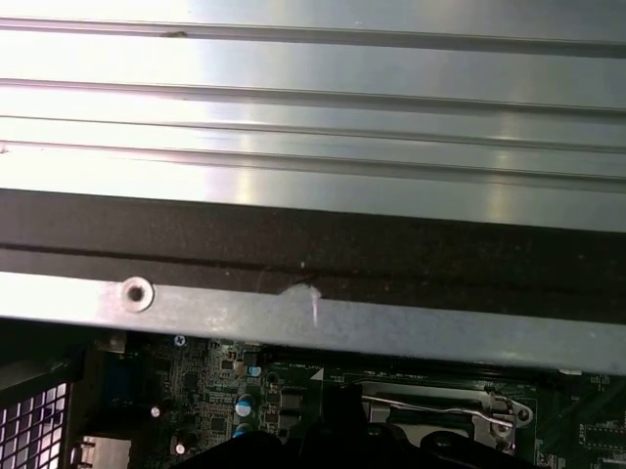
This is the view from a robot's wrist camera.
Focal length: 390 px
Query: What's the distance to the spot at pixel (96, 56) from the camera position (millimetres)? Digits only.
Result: 240
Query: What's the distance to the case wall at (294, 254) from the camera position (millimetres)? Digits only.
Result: 52
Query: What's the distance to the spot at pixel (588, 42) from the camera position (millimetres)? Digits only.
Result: 217
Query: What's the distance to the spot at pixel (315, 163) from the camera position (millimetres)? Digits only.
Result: 229
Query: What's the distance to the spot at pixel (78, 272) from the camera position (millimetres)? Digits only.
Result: 55
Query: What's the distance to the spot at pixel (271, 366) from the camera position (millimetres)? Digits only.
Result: 200
